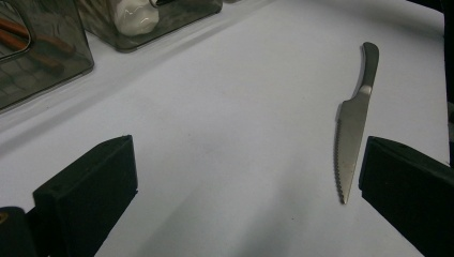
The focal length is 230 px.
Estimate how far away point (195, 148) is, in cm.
15.1
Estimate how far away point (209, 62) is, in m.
0.21
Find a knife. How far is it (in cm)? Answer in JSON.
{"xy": [353, 107], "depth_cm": 19.6}
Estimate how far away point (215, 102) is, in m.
0.18
